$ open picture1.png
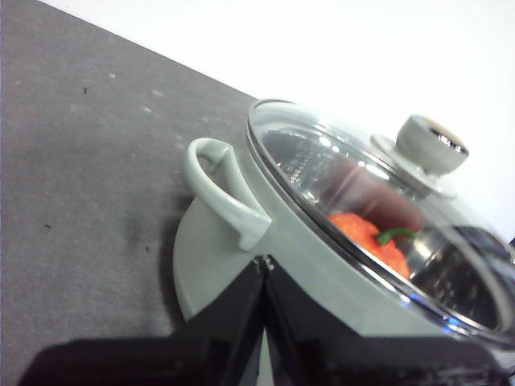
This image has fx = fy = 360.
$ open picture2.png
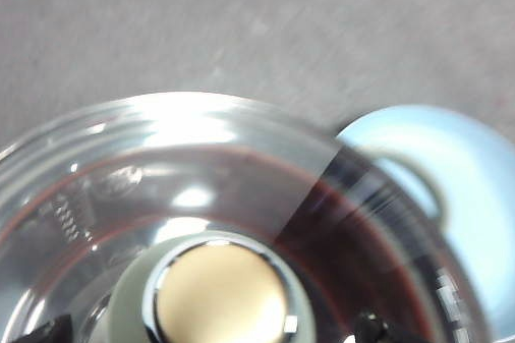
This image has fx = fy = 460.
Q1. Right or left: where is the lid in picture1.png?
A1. Right.

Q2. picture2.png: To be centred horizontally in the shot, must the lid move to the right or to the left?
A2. Right.

